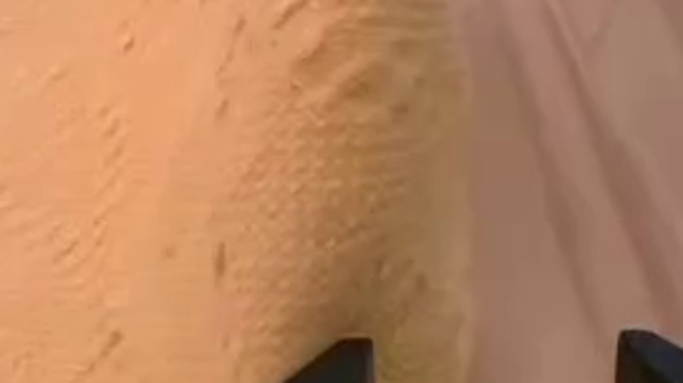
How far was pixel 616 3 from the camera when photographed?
19.5 centimetres

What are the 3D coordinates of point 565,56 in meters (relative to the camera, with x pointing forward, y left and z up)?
(0.193, -0.054, 0.032)

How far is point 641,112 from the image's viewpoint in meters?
0.182

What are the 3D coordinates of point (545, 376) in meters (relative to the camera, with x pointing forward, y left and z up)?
(0.164, -0.042, -0.038)

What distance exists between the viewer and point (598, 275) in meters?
0.169

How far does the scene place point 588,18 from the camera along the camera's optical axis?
19.6 cm

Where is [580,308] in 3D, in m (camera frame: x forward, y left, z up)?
(0.167, -0.051, -0.025)

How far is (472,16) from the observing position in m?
0.204

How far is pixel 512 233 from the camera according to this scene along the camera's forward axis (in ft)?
0.585

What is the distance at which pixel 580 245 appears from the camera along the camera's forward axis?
0.567 ft

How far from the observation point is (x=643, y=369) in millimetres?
91

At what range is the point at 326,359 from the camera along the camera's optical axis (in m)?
0.098
